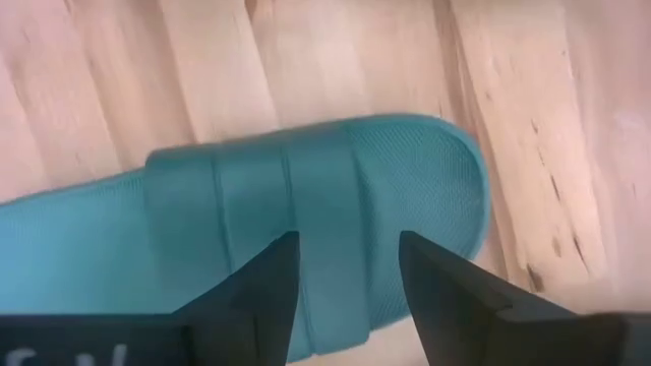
### Is the gripper pointing at the broad strap at [331, 193] tightly enough, meaning within 3 cm? True or false?
True

### how far ahead of the gripper tips is the broad strap at [331, 193] along its axis
(Unit: centimetres) Roughly is fine. Answer in a sentence.
Projected onto the approach axis, the distance from the fingertips to the broad strap at [331, 193] comes to 2 cm.

